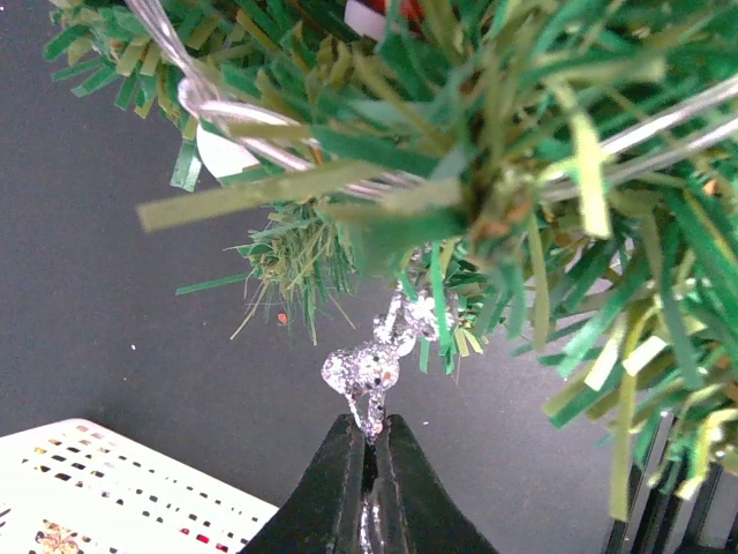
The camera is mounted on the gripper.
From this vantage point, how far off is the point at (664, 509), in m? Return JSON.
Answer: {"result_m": 0.303}
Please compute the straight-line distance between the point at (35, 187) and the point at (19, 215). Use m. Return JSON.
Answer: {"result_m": 0.020}
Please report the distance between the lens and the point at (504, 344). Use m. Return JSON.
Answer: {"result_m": 0.280}
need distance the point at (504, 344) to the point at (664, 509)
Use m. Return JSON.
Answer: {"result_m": 0.165}
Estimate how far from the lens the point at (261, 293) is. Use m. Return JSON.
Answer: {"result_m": 0.271}
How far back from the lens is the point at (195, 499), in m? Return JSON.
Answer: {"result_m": 0.247}
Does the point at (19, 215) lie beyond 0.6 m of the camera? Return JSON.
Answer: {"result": false}
